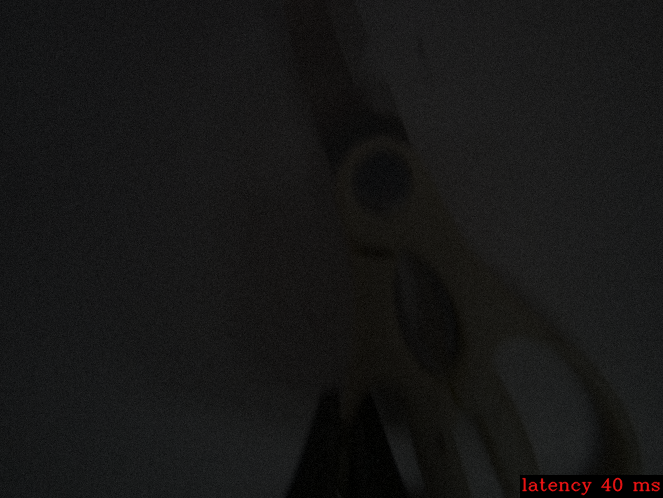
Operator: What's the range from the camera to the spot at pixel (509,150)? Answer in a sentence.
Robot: I'd say 3.0 in.
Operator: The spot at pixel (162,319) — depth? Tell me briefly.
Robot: Maybe 4.6 in.
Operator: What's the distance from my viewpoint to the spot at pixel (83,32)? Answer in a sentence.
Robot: I'd estimate 4.4 in.
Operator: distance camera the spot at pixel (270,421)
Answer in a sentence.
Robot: I'd estimate 4.3 in.
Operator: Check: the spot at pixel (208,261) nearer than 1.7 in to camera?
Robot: no
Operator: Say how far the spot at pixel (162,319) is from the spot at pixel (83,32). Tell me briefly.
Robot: Estimated: 4.3 in.
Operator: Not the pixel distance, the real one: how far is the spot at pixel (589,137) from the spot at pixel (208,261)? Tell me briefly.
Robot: ~4.9 in
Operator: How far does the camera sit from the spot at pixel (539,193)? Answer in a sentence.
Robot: The depth is 2.9 in.
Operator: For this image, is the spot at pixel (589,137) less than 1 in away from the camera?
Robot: no
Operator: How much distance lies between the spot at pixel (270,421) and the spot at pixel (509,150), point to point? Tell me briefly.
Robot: 4.7 in or so.
